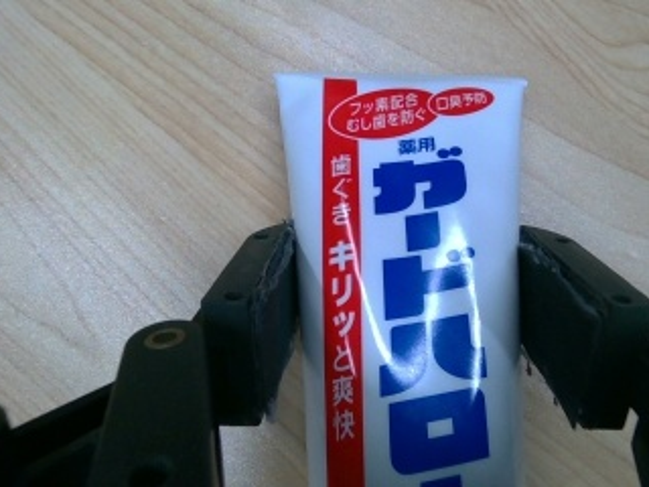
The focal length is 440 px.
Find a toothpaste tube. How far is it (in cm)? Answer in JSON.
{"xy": [402, 143], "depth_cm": 9.5}
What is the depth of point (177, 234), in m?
0.11
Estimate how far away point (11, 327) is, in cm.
10.2
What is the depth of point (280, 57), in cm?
11.6
